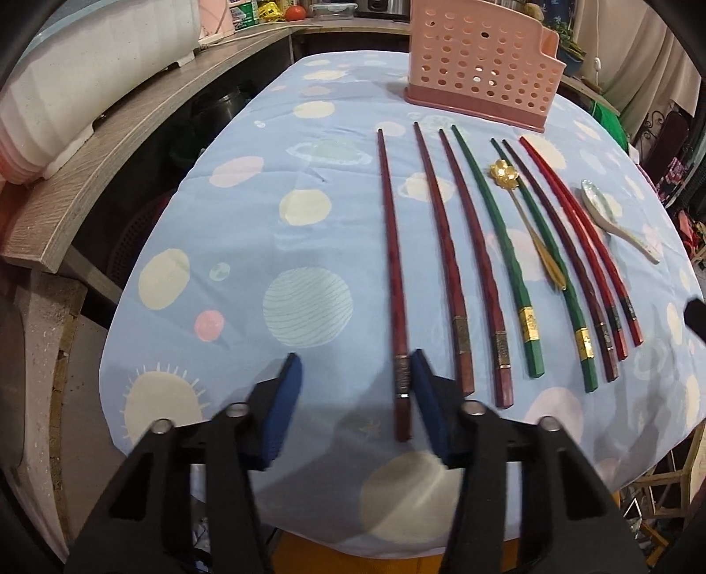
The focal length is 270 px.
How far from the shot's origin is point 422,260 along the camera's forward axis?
0.152 metres

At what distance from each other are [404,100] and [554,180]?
0.614 ft

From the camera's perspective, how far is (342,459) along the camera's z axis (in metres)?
0.104

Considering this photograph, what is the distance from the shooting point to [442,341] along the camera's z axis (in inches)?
5.09

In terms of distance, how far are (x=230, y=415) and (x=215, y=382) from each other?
0.059 meters

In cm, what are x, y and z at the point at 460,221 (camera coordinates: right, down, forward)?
(7.0, -4.3, 16.6)

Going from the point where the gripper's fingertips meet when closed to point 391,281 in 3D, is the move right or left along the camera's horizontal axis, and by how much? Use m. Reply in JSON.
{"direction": "right", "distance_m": 0.020}

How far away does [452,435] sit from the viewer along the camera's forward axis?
2.66 inches

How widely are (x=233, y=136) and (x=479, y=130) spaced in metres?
0.256

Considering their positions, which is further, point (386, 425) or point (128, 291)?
point (128, 291)

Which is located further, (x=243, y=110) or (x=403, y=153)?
(x=243, y=110)

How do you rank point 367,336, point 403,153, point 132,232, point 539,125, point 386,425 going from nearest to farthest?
point 386,425 < point 367,336 < point 403,153 < point 539,125 < point 132,232

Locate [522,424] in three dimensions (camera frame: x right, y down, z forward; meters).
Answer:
(0.055, 0.045, 0.067)

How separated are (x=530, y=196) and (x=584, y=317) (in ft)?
0.343

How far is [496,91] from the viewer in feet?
0.698

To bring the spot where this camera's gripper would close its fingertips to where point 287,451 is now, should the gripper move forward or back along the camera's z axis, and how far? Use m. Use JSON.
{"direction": "back", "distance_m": 0.025}

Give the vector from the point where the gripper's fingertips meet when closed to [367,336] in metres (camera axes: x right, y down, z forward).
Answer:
(0.007, -0.010, 0.001)

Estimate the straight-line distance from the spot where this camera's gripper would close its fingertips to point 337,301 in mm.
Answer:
30

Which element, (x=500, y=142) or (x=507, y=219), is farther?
(x=500, y=142)

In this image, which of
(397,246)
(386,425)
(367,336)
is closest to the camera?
(386,425)

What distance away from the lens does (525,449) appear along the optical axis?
0.059 metres

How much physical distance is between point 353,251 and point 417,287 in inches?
1.66

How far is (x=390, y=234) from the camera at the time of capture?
16.0 centimetres

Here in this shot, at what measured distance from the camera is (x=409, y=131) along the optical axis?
22.0 centimetres

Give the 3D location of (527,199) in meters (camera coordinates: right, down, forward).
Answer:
(0.139, -0.069, 0.178)

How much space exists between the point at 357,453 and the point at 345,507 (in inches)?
1.12

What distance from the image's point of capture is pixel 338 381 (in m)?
0.121
